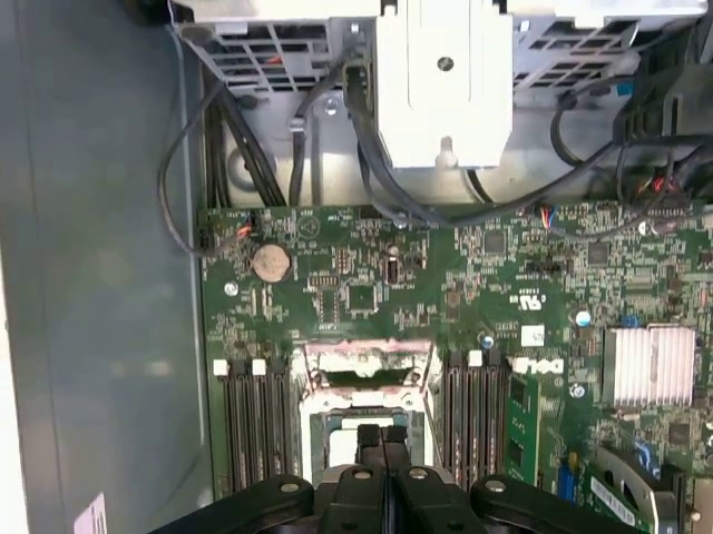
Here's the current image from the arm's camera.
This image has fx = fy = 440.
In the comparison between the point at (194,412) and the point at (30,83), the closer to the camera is the point at (30,83).
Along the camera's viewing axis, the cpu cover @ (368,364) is 248 millimeters out.
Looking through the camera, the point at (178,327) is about 221 millimeters away.
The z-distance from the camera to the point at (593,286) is 246 millimeters.
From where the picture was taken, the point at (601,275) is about 245 millimeters away.
